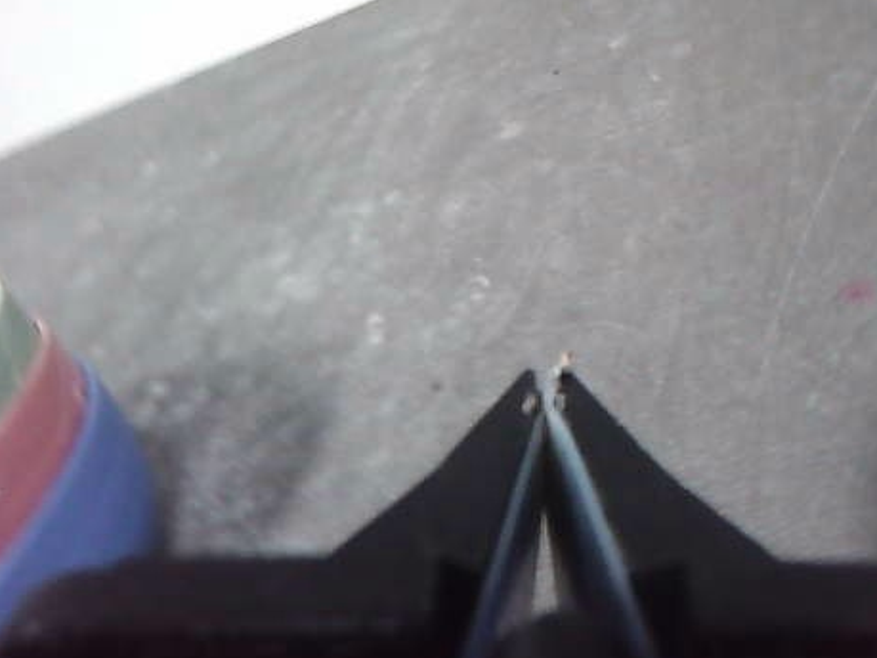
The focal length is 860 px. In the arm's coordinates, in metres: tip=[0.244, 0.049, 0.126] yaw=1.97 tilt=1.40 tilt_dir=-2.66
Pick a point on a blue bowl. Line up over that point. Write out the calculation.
Blue bowl: pixel (96, 519)
Spot straight below the gripper: below the picture
Gap right in the picture ≈ -0.172 m
Gap up in the picture ≈ 0.075 m
Picture right, in the arm's axes = (cos(yaw), sin(yaw)) = (cos(1.97), sin(1.97)) = (-0.389, 0.921)
Picture up, in the arm's axes = (-sin(yaw), cos(yaw)) = (-0.921, -0.389)
Move = gap right * picture right + gap up * picture up = -0.172 * (-0.389, 0.921) + 0.075 * (-0.921, -0.389) = (-0.002, -0.188) m
Goal = tip + move = (0.244, 0.049) + (-0.002, -0.188) = (0.242, -0.139) m
Distance to move = sqrt((-0.002)^2 + (-0.188)^2) = 0.188 m
Lined up before moving (within 0.02 m)? 0.188 >= 0.02, so no
